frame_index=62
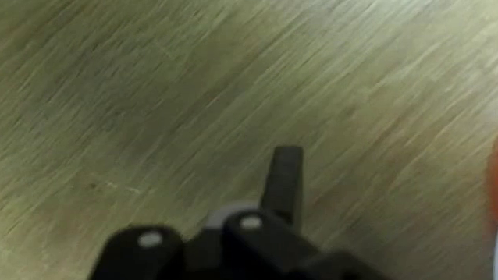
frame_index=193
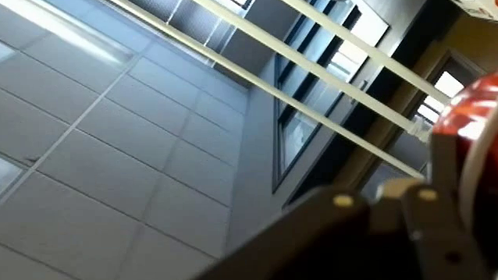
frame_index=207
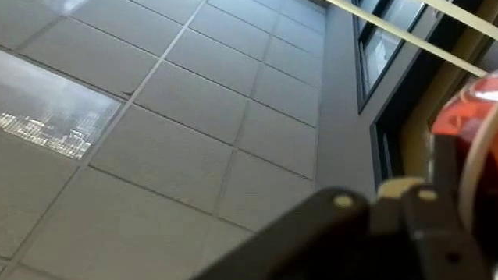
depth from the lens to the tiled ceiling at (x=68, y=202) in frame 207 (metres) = 2.553
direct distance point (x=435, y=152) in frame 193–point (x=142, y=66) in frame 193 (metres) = 4.708
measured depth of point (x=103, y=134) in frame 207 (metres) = 2.942
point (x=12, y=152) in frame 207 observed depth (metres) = 2.659
